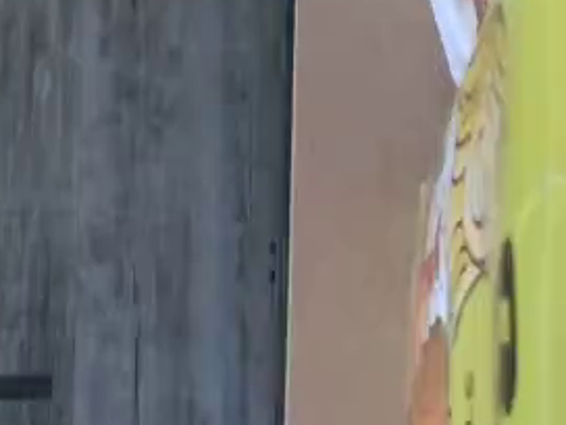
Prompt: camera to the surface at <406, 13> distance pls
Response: Roughly 28.8 cm.

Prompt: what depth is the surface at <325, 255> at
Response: Roughly 27.4 cm from the viewpoint.

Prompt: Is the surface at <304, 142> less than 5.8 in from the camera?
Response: No

